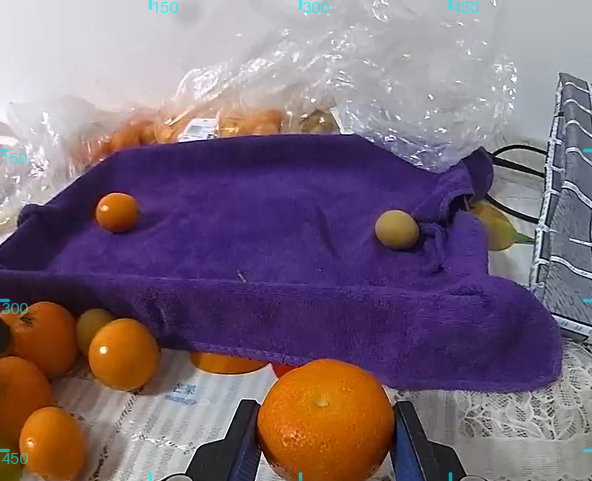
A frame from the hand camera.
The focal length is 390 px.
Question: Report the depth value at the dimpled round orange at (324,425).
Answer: 0.093 meters

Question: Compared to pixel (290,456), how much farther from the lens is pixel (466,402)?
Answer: 0.050 meters

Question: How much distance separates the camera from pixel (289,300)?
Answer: 0.158 meters

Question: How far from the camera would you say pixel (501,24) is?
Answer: 0.232 meters

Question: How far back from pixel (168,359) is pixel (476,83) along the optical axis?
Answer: 0.089 meters

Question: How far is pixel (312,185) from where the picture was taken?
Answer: 0.321 meters

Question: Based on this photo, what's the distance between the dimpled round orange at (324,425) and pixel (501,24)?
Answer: 0.294 meters

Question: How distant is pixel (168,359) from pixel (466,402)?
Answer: 0.142 meters

